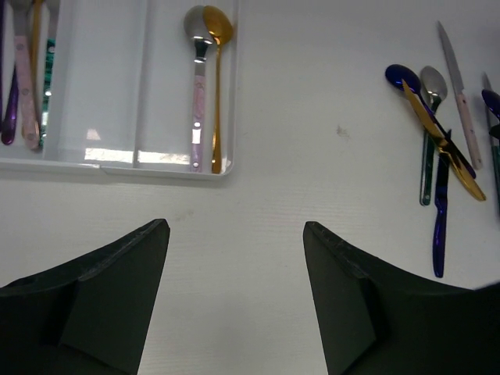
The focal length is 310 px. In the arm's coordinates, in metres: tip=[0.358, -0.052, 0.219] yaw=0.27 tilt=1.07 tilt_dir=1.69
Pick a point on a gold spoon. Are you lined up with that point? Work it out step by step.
Gold spoon: pixel (219, 26)
Going straight down, the gripper lands at: (195, 236)
Error right in the picture ≈ 0.018 m
Error up in the picture ≈ 0.241 m
Picture right, in the arm's axes = (cos(yaw), sin(yaw)) = (cos(0.27), sin(0.27)) = (0.964, 0.267)
Picture up, in the arm's axes = (-sin(yaw), cos(yaw)) = (-0.267, 0.964)
Move = error right · picture right + error up · picture up = 0.018 · (0.964, 0.267) + 0.241 · (-0.267, 0.964) = (-0.047, 0.237) m
New position = tip + move = (0.358, -0.052) + (-0.047, 0.237) = (0.311, 0.185) m
Length of the move = √((-0.047)² + 0.237²) = 0.242 m
Lined up (within 0.02 m)? 0.242 ≥ 0.02, so no
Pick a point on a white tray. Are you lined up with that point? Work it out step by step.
White tray: pixel (120, 109)
Going straight down, the gripper lands at: (195, 236)
Error right in the picture ≈ -0.087 m
Error up in the picture ≈ 0.138 m
Picture right, in the arm's axes = (cos(yaw), sin(yaw)) = (cos(0.27), sin(0.27)) = (0.964, 0.267)
Picture up, in the arm's axes = (-sin(yaw), cos(yaw)) = (-0.267, 0.964)
Move = error right · picture right + error up · picture up = -0.087 · (0.964, 0.267) + 0.138 · (-0.267, 0.964) = (-0.121, 0.110) m
New position = tip + move = (0.358, -0.052) + (-0.121, 0.110) = (0.237, 0.058) m
Length of the move = √((-0.121)² + 0.110²) = 0.164 m
Lined up (within 0.02 m)? 0.164 ≥ 0.02, so no
